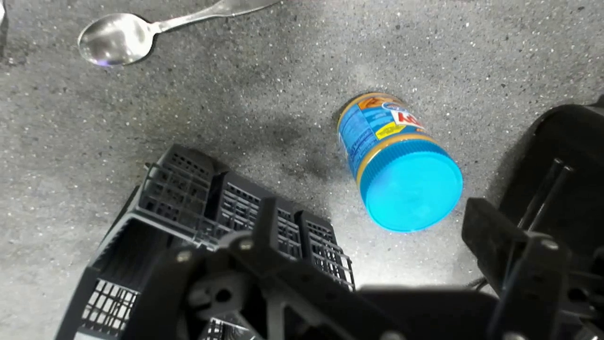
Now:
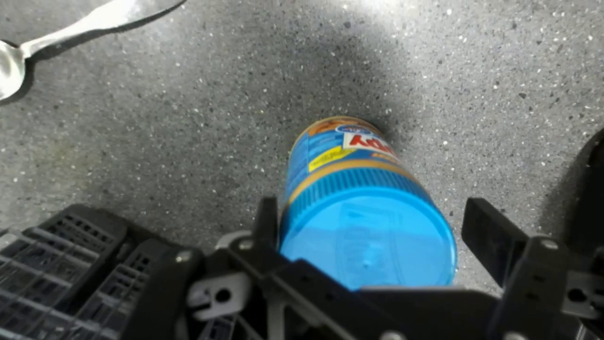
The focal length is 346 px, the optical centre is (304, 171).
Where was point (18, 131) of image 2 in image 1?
[135, 86]
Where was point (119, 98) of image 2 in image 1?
[221, 66]
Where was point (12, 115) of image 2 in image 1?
[132, 73]
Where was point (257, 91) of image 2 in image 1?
[326, 69]
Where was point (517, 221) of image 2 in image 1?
[484, 169]
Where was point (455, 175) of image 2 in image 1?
[450, 136]
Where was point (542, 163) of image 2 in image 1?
[507, 131]
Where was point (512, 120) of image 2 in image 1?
[493, 101]
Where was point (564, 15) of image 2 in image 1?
[539, 34]
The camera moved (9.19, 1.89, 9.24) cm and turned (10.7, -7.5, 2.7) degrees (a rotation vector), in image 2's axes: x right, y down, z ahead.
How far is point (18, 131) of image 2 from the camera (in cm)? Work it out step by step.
In image 1: (135, 86)
Lens distortion: small
With the camera's turn undone = (135, 86) rotated by (-10.7, 7.5, -2.7) degrees = (189, 161)
Disparity in x = 189 - 18 = 171 px
Pixels from centre = 189 - 304 = -115 px
Depth = (focal length × move right - pixels from centre × move ahead) / disparity = (346 × 9.19 - (-115) × 9.24) / 171 = (3179.74 - (-1062.6)) / 171 = 4242.34 / 171 = 24.8 cm
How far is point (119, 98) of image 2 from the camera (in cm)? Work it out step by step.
In image 1: (221, 66)
Lens distortion: small
With the camera's turn undone = (221, 66) rotated by (-10.7, 7.5, -2.7) degrees = (267, 138)
Disparity in x = 267 - 119 = 148 px
Pixels from centre = 267 - 304 = -37 px
Depth = (focal length × move right - pixels from centre × move ahead) / disparity = (346 × 9.19 - (-37) × 9.24) / 148 = (3179.74 - (-341.88)) / 148 = 3521.62 / 148 = 23.8 cm
